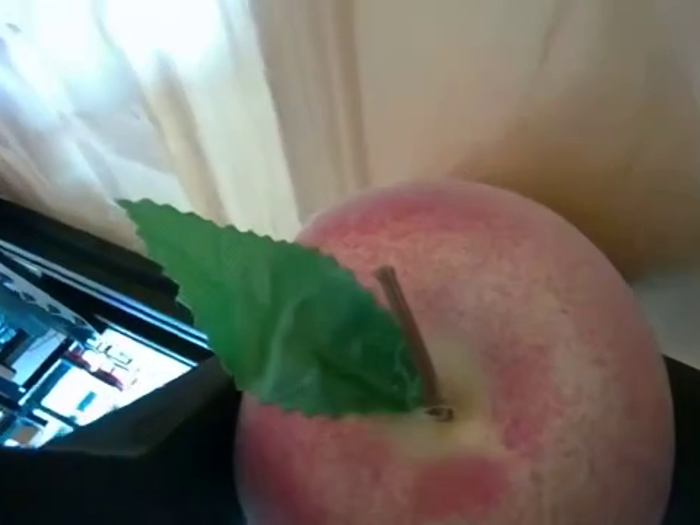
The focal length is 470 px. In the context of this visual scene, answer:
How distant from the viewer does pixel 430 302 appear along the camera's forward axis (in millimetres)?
68

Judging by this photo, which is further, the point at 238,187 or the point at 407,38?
the point at 238,187

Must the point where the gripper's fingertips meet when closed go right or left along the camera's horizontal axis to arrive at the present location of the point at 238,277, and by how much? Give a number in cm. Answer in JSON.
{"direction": "left", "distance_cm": 3.6}

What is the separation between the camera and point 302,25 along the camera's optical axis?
0.389ft

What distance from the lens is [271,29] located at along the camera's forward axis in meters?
0.124

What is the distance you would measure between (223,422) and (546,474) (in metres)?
0.048

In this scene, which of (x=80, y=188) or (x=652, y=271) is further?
(x=80, y=188)

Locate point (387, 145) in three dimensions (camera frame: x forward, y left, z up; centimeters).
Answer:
(13.3, -1.1, 3.3)

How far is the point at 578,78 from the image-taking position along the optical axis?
0.094m

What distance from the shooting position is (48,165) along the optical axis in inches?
9.87

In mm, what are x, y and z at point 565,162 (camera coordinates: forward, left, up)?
(109, -51, 24)

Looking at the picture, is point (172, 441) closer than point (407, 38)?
Yes

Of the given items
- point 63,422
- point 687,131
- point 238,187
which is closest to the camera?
point 687,131

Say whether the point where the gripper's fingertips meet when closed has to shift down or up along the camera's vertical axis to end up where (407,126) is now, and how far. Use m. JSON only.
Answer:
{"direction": "up", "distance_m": 0.056}

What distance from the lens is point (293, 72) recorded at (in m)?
0.131

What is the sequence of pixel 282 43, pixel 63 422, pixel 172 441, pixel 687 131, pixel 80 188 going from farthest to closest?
1. pixel 63 422
2. pixel 80 188
3. pixel 282 43
4. pixel 687 131
5. pixel 172 441

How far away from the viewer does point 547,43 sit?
9.2 cm

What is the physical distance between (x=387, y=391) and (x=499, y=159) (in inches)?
2.95

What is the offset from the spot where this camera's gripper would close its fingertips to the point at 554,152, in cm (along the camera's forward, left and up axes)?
(0.0, -2.9, 4.6)

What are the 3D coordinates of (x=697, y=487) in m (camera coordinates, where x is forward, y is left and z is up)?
(0.065, -0.052, -0.033)

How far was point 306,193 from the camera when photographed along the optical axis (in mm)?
165

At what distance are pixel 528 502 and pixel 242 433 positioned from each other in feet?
0.143

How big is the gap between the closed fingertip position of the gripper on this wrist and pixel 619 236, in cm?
5.5

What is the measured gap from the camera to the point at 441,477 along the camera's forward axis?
0.062 meters
